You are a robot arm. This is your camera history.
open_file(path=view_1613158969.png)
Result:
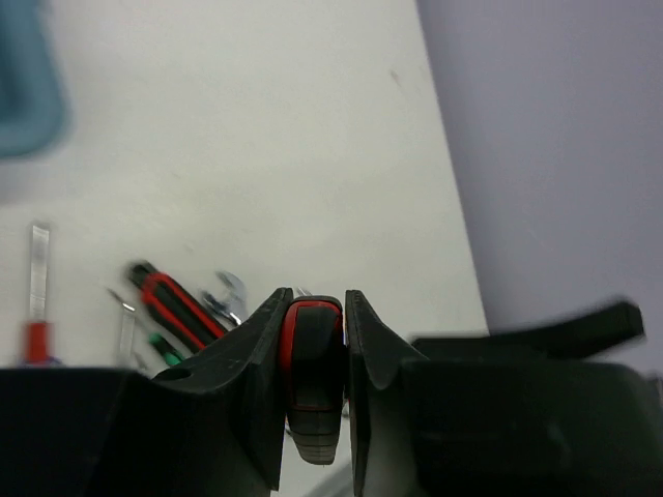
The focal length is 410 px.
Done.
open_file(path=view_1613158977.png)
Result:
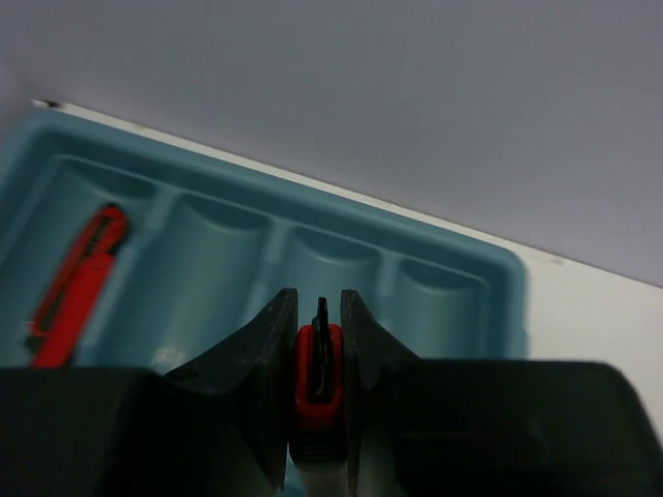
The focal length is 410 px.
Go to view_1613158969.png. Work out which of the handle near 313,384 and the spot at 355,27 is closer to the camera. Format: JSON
{"estimate": "handle near 313,384"}
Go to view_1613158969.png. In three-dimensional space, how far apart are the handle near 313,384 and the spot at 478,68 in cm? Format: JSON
{"estimate_cm": 66.1}
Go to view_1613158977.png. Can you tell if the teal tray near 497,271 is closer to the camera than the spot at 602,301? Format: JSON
{"estimate": true}
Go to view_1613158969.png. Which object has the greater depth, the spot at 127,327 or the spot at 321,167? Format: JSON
{"estimate": "spot at 321,167"}
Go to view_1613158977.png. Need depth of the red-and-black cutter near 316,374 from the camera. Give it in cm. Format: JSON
{"estimate_cm": 10.3}
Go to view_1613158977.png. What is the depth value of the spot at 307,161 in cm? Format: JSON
{"estimate_cm": 47.1}
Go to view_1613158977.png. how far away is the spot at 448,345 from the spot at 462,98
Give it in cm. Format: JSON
{"estimate_cm": 25.4}
